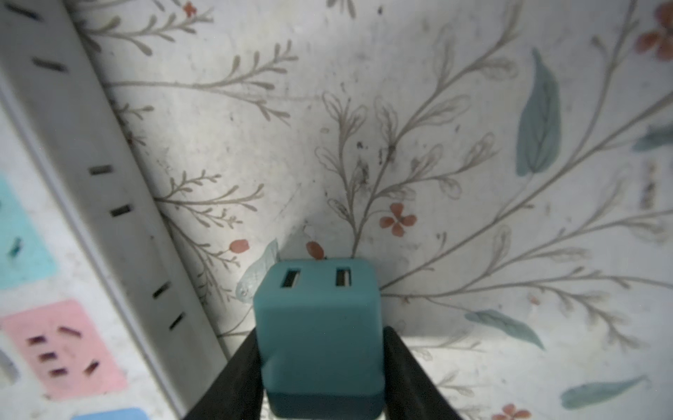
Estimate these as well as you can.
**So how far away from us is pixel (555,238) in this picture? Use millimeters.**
Roughly 83mm

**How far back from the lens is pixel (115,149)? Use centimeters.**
Roughly 8.0cm

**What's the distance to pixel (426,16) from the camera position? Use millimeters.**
Roughly 70mm

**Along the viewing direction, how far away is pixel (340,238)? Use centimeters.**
Roughly 9.1cm

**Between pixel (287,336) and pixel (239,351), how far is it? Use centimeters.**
Roughly 1.8cm

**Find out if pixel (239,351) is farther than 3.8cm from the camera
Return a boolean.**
True

